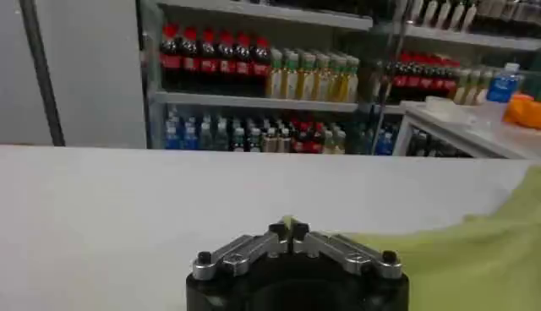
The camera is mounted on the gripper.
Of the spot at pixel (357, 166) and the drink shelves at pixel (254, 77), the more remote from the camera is the drink shelves at pixel (254, 77).
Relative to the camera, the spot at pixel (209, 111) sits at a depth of 1363 mm.
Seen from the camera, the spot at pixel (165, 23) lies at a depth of 1289 mm.
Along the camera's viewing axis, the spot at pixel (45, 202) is 333 mm out.
